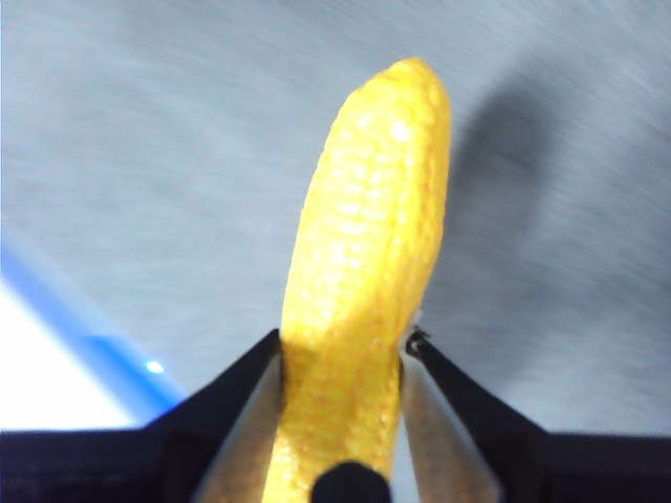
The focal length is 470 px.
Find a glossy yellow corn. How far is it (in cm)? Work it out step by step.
Pixel: (369, 236)
Edges: (290, 269), (422, 297)
Size in the image = √((422 − 290)² + (297 − 269)²) = 135 px
True size ≈ 3.3 cm
Depth = focal length × true size ÷ size in the image = 470 × 3.3 ÷ 135 = 11.5 cm
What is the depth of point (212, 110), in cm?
21.7
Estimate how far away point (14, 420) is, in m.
0.259
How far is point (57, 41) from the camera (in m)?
0.242
